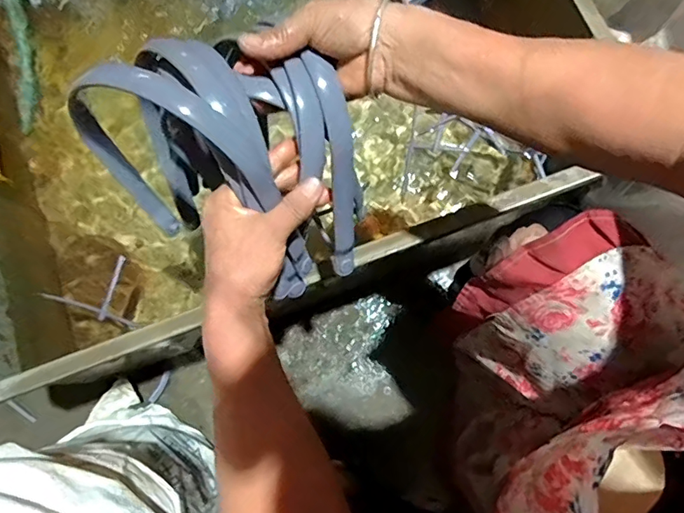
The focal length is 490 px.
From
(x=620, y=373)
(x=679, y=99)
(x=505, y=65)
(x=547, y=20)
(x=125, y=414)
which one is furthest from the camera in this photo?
(x=547, y=20)

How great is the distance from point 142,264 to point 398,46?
579 millimetres

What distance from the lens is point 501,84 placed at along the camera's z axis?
318 millimetres

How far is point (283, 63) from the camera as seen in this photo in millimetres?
351

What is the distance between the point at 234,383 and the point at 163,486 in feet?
0.515

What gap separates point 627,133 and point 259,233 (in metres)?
0.239

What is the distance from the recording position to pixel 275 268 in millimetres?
346

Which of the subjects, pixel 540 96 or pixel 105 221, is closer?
pixel 540 96

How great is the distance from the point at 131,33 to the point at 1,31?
9.80 inches

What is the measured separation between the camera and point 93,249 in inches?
30.46

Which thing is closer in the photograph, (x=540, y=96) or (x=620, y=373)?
(x=540, y=96)

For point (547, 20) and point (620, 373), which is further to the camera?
point (547, 20)

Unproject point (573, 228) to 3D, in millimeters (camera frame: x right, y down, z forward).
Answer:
(160, -19, 338)

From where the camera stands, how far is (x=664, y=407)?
0.839 ft

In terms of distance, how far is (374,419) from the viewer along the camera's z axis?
770 millimetres

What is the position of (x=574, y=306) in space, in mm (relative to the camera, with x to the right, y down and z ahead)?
(162, 35, 341)

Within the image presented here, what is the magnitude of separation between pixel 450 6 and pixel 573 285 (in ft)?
2.218

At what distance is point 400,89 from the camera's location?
352 mm

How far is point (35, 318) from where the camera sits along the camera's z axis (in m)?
0.664

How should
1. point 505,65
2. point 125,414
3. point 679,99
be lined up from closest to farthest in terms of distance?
1. point 679,99
2. point 505,65
3. point 125,414

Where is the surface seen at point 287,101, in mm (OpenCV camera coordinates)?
(-40, -113, 357)

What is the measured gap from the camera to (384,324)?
0.806m

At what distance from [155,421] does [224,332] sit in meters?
0.497
